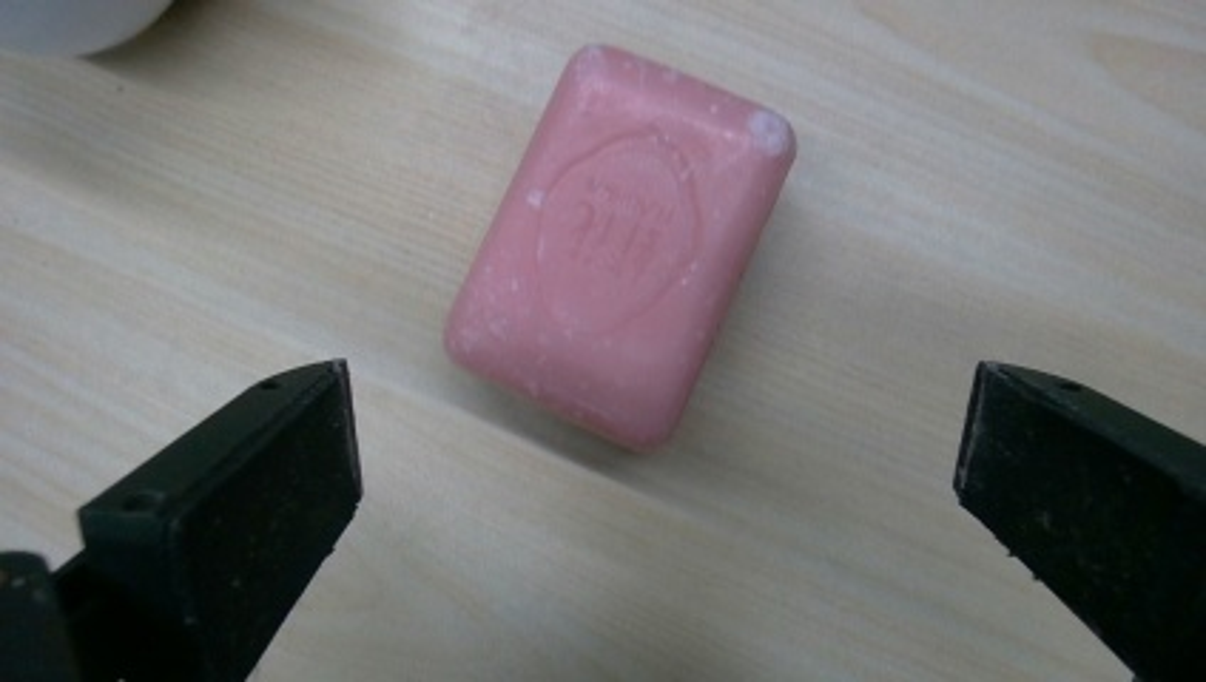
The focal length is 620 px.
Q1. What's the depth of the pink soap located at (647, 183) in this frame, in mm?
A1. The pink soap located at (647, 183) has a depth from the camera of 127 mm.

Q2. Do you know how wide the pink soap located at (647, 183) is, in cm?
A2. The breadth of the pink soap located at (647, 183) is about 5 cm.

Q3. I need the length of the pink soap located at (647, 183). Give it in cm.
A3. The actual length of the pink soap located at (647, 183) is close to 7 cm.

